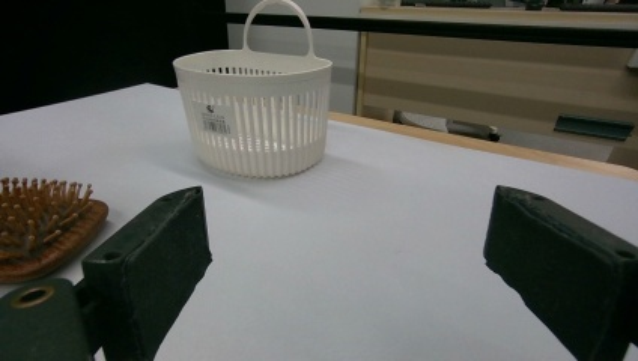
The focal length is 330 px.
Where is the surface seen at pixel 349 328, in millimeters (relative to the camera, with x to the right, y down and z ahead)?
(17, 81, 177)

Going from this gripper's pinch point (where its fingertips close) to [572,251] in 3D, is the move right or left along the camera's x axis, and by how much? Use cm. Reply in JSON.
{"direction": "right", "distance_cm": 4.3}

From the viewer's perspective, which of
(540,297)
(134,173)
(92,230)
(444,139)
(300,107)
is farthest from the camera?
(444,139)

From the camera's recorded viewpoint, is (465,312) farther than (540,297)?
Yes

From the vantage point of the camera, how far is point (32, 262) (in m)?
0.196

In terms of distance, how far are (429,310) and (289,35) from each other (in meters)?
1.566

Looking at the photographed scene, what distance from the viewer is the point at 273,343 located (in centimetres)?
16.9

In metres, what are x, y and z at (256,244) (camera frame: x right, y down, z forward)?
(-0.044, 0.046, 0.236)

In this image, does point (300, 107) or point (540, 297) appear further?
point (300, 107)

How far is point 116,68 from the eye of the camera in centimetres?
138.9

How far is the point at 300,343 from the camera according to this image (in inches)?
6.64

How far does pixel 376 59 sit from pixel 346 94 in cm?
20.8

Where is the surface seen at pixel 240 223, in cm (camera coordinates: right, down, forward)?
(-6.2, 3.4, 25.9)

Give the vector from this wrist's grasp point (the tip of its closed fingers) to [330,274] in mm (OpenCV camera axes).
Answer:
(-1, 54, 99)

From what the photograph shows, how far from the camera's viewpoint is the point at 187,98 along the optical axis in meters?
0.306

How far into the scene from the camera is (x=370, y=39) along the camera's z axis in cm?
139.3

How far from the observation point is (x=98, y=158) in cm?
35.8

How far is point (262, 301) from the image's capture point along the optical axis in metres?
0.192

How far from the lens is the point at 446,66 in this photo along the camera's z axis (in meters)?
1.306

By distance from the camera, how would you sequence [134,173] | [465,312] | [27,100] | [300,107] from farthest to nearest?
[27,100]
[134,173]
[300,107]
[465,312]

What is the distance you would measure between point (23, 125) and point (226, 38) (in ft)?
3.782

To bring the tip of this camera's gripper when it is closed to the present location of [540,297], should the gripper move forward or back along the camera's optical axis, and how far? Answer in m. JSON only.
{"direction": "back", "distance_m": 0.036}

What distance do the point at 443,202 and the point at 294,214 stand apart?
131 mm

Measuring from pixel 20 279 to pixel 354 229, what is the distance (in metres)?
0.215

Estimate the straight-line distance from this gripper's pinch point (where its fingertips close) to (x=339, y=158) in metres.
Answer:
0.253

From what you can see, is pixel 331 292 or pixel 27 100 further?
pixel 27 100

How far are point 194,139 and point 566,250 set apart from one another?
0.320m
